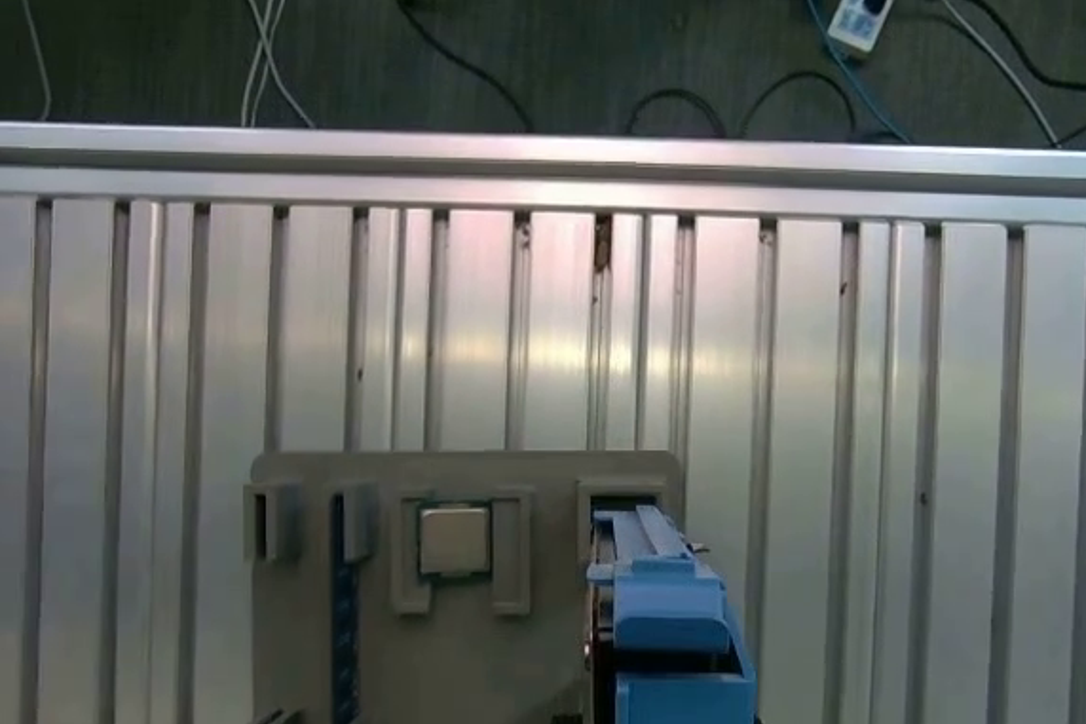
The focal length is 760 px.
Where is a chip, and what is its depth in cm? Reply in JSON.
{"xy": [456, 538], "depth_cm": 35.1}
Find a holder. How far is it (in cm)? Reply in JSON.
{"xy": [456, 643], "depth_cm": 36.0}
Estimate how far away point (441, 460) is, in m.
0.360
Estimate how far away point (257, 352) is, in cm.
37.1
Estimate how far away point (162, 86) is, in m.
1.233
